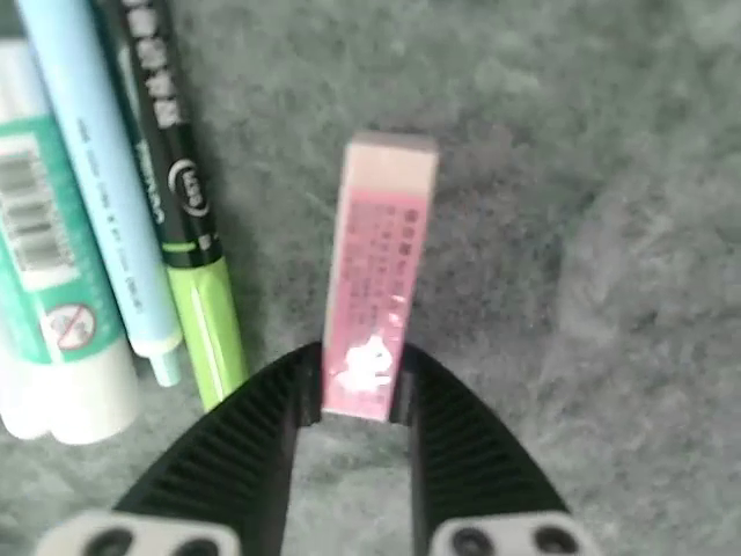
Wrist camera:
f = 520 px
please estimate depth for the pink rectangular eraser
Somewhere near 4.2 in.
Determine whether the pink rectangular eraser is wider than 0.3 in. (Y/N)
Y
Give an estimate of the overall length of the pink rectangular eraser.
Somewhere around 2.5 in.
